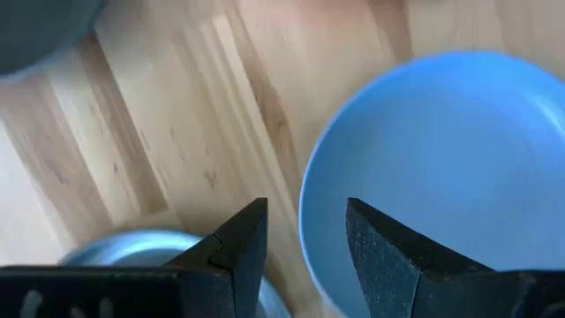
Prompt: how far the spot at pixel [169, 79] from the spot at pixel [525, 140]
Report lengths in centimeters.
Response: The distance is about 26.1 cm.

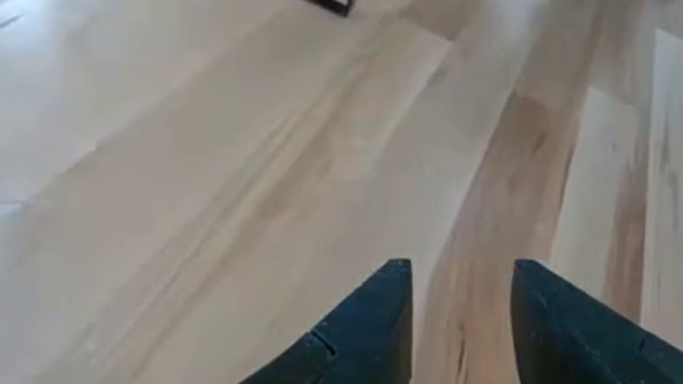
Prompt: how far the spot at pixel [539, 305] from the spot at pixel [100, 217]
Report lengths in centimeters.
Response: The distance is about 17.1 cm.

